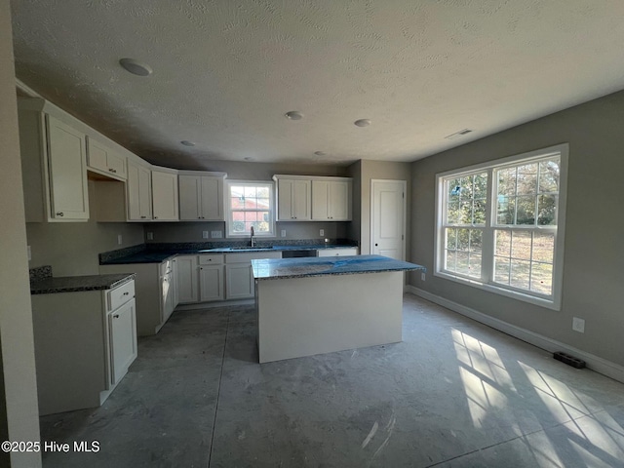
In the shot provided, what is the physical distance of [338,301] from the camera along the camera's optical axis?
260cm

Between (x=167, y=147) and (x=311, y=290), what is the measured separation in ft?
9.86

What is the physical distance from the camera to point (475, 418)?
1710 mm

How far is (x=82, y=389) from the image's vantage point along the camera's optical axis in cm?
183

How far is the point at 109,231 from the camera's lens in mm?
3100

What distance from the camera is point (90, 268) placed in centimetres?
268

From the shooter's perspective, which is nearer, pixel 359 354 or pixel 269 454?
pixel 269 454

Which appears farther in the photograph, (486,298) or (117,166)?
(486,298)

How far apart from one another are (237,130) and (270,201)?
1863 mm

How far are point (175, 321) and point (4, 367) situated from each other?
273cm

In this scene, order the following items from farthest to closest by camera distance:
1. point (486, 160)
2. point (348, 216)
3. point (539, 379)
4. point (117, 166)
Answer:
point (348, 216), point (486, 160), point (117, 166), point (539, 379)

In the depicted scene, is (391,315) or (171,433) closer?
(171,433)

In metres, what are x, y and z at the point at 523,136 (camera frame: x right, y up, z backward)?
(2.36, 1.09, -2.78)

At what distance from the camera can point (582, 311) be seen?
234 centimetres

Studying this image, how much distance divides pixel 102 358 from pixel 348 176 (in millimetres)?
4320

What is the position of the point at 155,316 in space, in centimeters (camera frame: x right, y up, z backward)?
(-192, -101, -305)

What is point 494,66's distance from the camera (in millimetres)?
1717

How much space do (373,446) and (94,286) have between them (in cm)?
221

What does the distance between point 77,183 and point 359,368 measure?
2.92m

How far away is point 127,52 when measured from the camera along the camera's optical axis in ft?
5.10

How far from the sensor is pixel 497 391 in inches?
77.7

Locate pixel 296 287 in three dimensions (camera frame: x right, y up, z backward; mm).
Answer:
(-149, -525, -2457)

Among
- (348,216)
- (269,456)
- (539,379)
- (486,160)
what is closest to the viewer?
(269,456)
